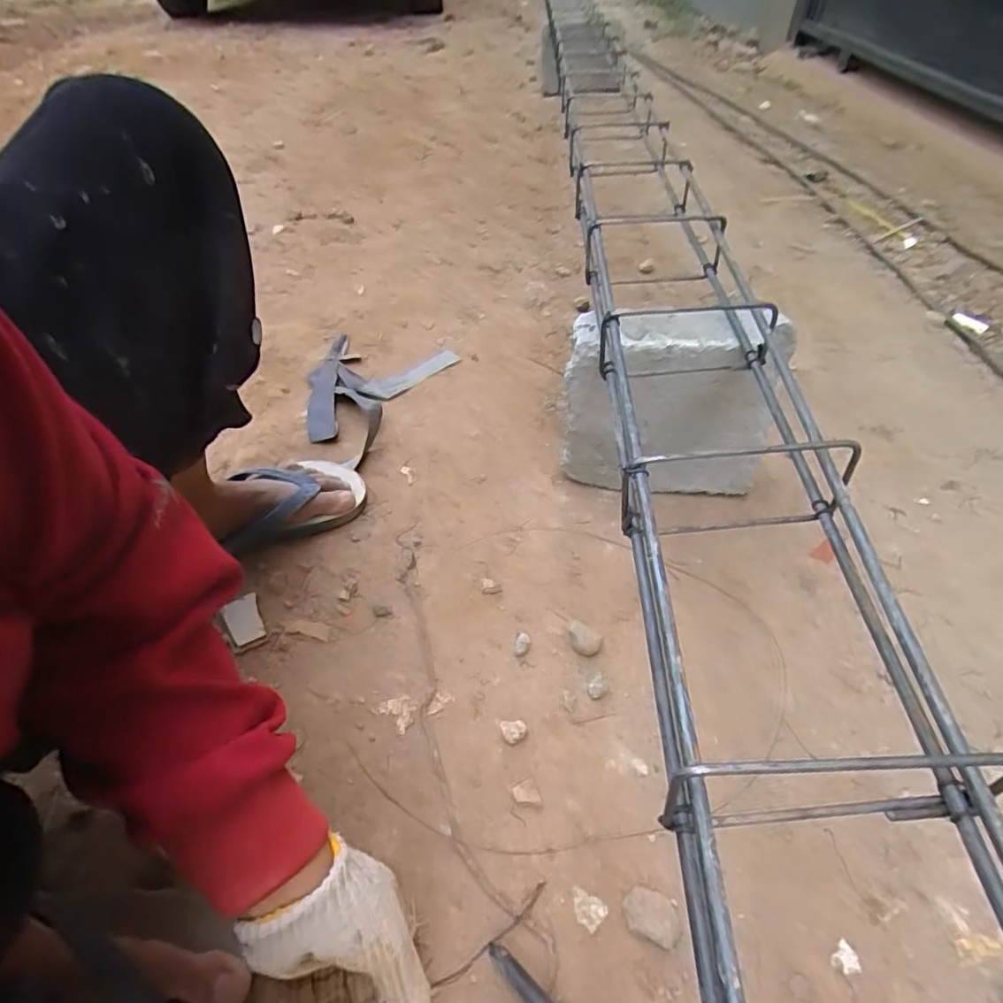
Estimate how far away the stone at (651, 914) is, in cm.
41.7
